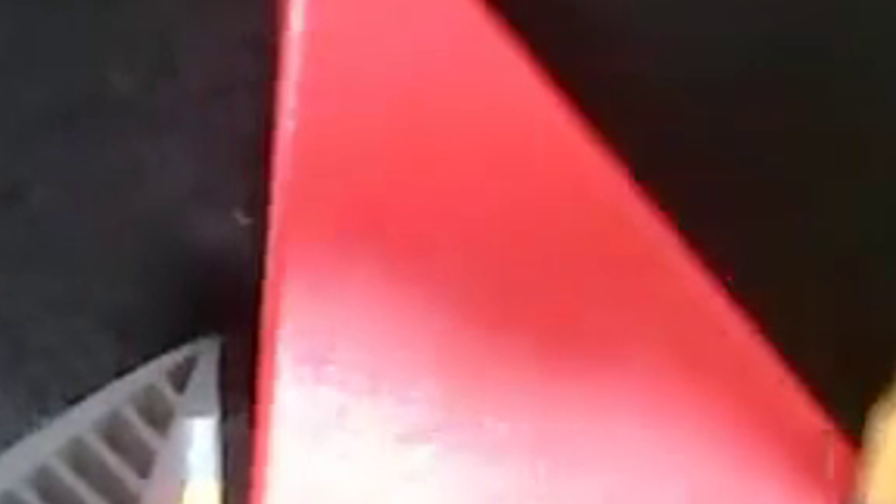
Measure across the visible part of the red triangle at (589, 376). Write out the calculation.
Actual span ≈ 4.3 cm
Endpoints: (261, 352), (804, 393)
Span in pixels = √((804 − 261)² + (393 − 352)²) = 545 px
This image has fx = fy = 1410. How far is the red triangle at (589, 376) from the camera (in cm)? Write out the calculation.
Depth = focal length × actual span ÷ span in pixels = 1410 × 4.3 ÷ 545 = 11.1 cm
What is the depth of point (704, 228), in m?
0.111
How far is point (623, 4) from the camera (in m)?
0.103
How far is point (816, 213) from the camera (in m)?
0.110
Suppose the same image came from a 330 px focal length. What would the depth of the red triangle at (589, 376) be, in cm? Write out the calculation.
Depth = focal length × actual span ÷ span in pixels = 330 × 4.3 ÷ 545 = 2.6 cm
